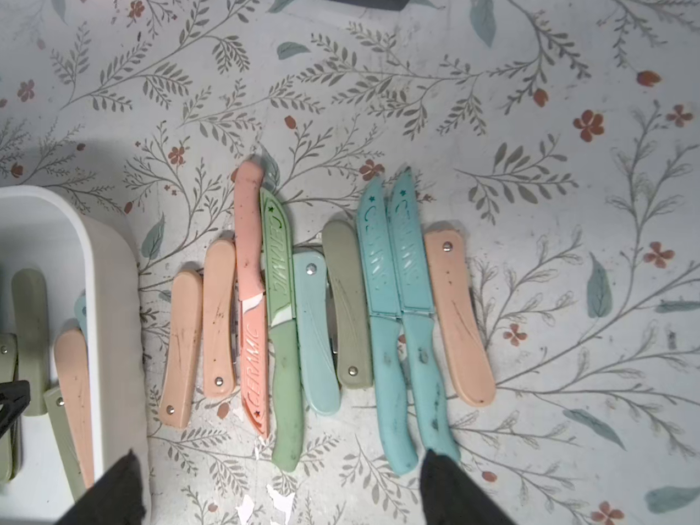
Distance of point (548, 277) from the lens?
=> 24.3 centimetres
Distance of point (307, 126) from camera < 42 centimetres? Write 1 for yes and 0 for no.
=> 1
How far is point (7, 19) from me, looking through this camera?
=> 26.2 centimetres
